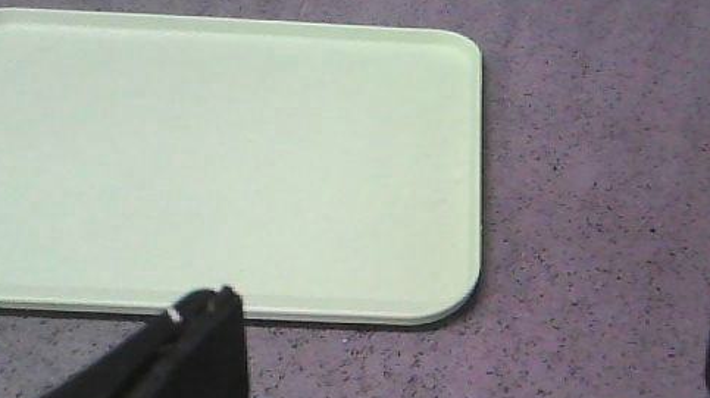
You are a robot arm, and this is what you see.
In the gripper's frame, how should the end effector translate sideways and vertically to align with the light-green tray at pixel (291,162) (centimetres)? 10.3 centimetres to the left, 9.2 centimetres down.
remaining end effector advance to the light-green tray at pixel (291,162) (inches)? 11.6 inches.
